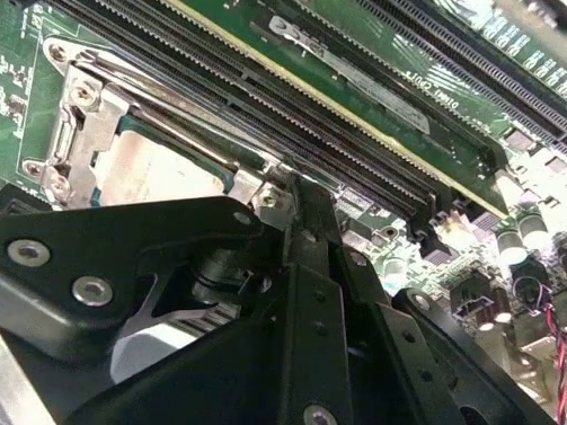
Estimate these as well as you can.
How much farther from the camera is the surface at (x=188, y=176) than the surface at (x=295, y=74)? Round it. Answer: 3 centimeters more distance.
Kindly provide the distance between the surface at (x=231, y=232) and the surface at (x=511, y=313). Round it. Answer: They're about 13 centimeters apart.
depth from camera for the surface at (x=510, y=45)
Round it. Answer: Looks like 12 centimeters.
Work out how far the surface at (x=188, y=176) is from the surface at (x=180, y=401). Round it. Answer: Straight line: 10 centimeters.
